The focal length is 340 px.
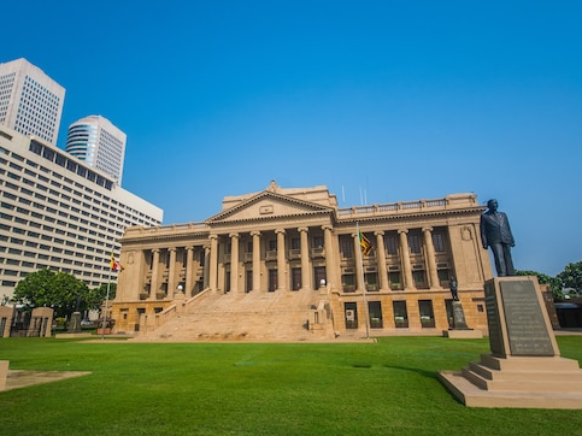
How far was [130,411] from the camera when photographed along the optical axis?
6.26 meters

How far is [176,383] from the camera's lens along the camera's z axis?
8988 mm

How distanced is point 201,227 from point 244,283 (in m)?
12.7

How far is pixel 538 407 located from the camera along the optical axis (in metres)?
6.62

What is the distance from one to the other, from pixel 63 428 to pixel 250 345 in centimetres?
1732

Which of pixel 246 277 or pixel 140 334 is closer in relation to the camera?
pixel 140 334

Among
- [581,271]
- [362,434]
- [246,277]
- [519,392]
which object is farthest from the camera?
[581,271]

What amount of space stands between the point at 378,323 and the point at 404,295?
4371 mm

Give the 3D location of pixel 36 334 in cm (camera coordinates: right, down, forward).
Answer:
(-2746, 1260, 3511)

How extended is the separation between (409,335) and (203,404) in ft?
103

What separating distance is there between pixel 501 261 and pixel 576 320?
50.3 meters

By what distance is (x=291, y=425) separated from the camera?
5517 mm

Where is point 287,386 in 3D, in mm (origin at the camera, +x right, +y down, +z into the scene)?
(-106, 4311, 8606)

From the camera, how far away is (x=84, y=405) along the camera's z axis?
6.66 metres

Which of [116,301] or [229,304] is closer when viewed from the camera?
[229,304]

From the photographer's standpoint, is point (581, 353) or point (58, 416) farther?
point (581, 353)

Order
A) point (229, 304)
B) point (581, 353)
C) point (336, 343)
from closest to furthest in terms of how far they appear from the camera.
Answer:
point (581, 353) → point (336, 343) → point (229, 304)

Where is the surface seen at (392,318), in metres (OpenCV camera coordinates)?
(11.59, 11.71, 39.78)

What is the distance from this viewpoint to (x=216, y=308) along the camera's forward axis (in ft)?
113

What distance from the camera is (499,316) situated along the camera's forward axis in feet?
27.5

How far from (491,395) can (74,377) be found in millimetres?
10832

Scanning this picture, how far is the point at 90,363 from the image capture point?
43.4 feet

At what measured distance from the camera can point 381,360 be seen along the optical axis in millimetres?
13617
